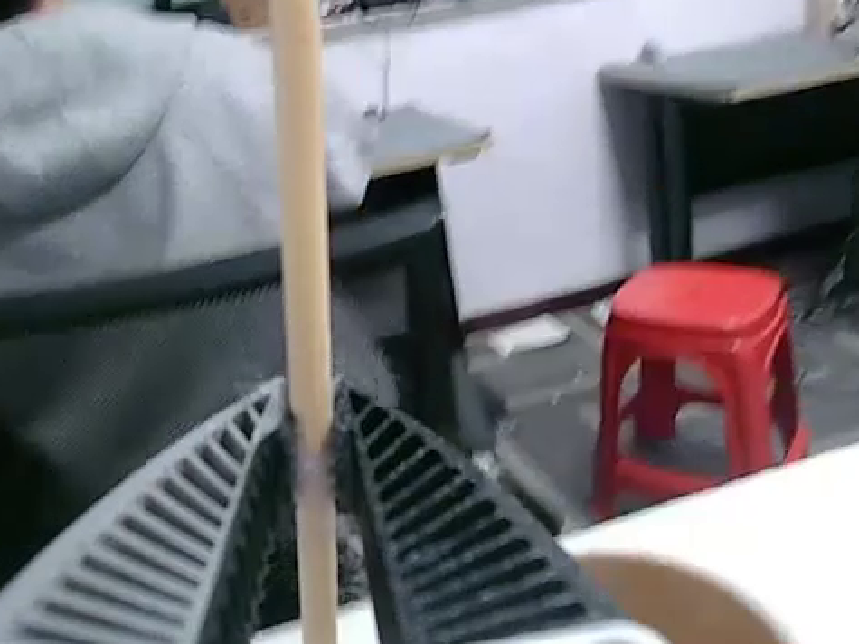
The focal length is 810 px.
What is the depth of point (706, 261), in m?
2.328
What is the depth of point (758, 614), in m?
0.178
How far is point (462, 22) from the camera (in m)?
2.078
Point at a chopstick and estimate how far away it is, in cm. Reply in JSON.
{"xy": [295, 87], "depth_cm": 10.9}
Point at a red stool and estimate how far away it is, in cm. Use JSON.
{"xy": [704, 359], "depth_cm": 133.5}
